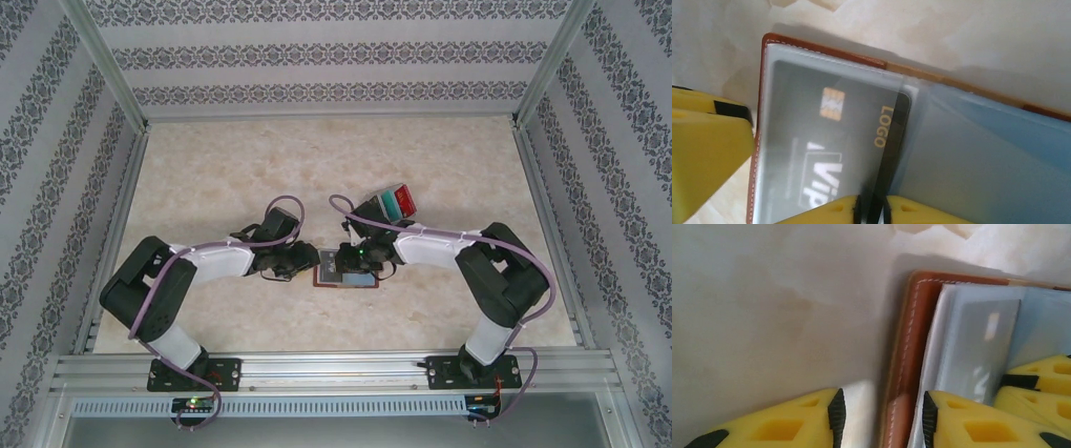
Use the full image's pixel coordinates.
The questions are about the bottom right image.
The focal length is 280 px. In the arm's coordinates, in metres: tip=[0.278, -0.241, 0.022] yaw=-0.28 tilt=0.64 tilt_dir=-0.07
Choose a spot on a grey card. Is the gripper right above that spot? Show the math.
Grey card: pixel (974, 340)
Spot straight below the gripper: (869, 390)
Error right in the image ≈ 0.042 m
Error up in the image ≈ 0.013 m
Image right, in the arm's axes = (cos(yaw), sin(yaw)) = (cos(-0.28), sin(-0.28)) = (0.961, -0.276)
Image up, in the arm's axes = (-sin(yaw), cos(yaw)) = (0.276, 0.961)
Move = error right × image right + error up × image up = 0.042 × (0.961, -0.276) + 0.013 × (0.276, 0.961) = (0.044, 0.001) m
New position = tip + move = (0.278, -0.241) + (0.044, 0.001) = (0.322, -0.240) m
Length of the move = √(0.044² + 0.001²) = 0.044 m
Lined up (within 0.02 m)? 0.044 ≥ 0.02, so no
